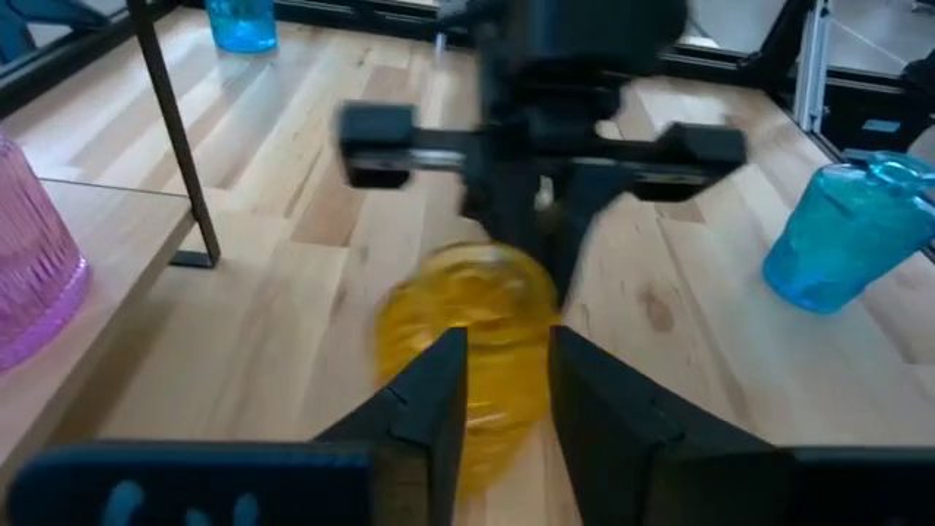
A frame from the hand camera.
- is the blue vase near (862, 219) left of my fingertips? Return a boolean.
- false
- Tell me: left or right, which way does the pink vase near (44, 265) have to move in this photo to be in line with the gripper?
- right
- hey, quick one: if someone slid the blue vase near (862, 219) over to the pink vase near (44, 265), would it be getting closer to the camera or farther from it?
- closer
